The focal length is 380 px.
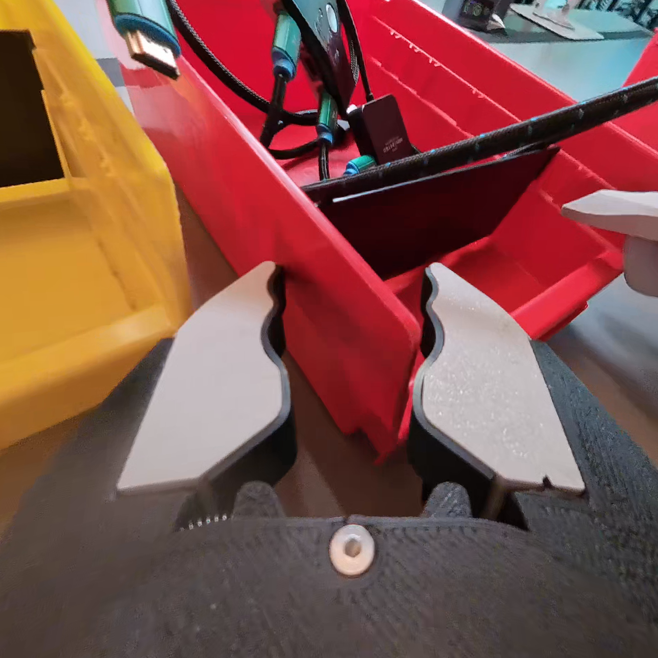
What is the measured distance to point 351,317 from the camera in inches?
4.64

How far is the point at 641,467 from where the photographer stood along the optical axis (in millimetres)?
63

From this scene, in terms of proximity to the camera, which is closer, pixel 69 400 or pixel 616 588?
pixel 616 588

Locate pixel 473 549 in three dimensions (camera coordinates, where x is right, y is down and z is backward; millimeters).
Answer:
(19, 29, -52)

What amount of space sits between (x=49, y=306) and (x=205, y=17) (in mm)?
200

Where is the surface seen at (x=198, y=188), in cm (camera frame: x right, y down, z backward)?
(-6.8, -7.5, -19.6)

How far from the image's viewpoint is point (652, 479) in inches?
2.43

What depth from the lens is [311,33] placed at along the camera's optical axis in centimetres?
17.3

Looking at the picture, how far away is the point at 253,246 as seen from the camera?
0.16 metres

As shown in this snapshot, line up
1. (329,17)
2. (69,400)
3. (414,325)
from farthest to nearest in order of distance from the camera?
(329,17)
(69,400)
(414,325)

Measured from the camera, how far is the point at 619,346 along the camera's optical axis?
244mm

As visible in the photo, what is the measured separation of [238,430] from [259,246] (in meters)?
0.10

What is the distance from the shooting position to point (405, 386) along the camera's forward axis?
0.369ft

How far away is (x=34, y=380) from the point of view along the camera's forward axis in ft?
0.38

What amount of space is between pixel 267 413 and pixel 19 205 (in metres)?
0.22

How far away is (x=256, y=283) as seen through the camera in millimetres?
113

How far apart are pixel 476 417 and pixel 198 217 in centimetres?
21.1

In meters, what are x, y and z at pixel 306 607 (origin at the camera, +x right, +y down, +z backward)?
(-0.002, 0.032, -0.048)

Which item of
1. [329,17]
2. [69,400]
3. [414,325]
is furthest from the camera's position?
[329,17]

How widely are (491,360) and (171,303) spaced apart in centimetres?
10.5

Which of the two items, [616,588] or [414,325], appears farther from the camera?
[414,325]

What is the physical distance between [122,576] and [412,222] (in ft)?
0.55
